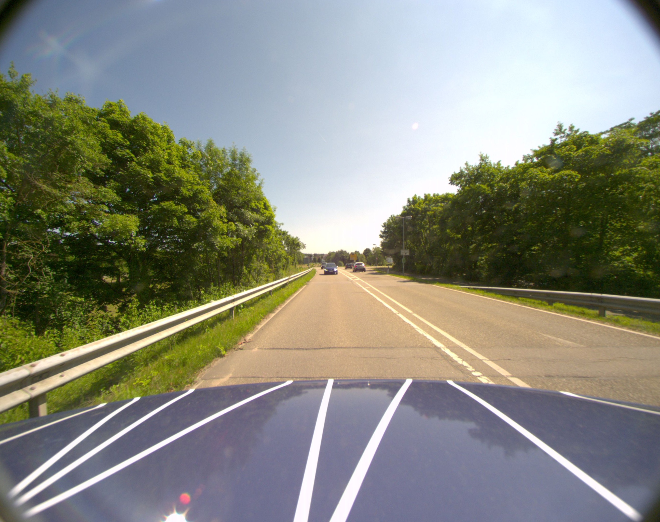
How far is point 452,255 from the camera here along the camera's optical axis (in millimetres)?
23495

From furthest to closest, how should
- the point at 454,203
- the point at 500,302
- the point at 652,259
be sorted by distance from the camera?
the point at 454,203, the point at 652,259, the point at 500,302

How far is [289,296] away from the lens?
10490mm

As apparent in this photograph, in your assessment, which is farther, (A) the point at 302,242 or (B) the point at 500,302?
(A) the point at 302,242

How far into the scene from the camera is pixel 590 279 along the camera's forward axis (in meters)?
11.0

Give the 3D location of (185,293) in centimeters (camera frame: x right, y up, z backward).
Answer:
(-856, -173, -1360)

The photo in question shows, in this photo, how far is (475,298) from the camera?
30.0 feet

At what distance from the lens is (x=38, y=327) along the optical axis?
753 centimetres

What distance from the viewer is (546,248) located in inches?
565

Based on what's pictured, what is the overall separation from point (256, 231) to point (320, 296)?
7.78 meters

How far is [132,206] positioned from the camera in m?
9.56

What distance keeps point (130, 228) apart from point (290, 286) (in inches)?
301

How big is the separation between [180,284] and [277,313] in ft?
29.0

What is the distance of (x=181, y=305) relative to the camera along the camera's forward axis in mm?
12990

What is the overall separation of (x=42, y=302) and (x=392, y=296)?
41.8 ft

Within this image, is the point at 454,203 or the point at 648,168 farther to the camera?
the point at 454,203

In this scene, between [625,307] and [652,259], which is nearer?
[625,307]

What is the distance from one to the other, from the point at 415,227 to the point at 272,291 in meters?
28.6

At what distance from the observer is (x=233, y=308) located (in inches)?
238

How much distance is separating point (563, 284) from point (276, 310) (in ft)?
54.0

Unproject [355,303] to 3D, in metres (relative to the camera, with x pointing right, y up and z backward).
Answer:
(0.92, -1.51, -8.72)

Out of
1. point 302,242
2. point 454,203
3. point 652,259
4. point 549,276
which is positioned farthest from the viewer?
point 302,242

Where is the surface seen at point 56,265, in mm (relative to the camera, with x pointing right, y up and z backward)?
(-9940, -72, -8376)
